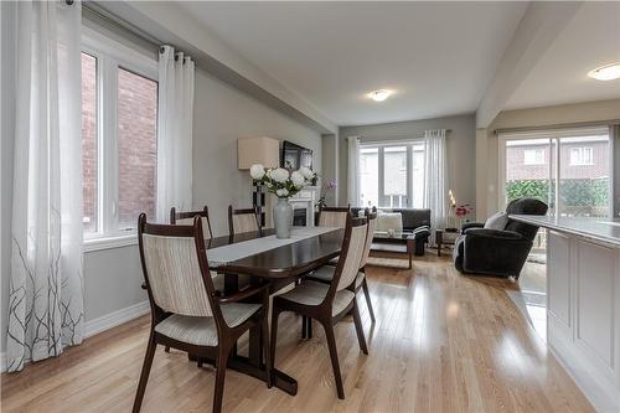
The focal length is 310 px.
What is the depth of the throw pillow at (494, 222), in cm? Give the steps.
Edge pixels: (484, 222), (507, 222)
Actual size ≈ 30.7 cm
Size in pixels = 507 − 484 = 23 px
Depth = focal length × actual size ÷ size in pixels = 310 × 30.7 ÷ 23 = 413.8 cm
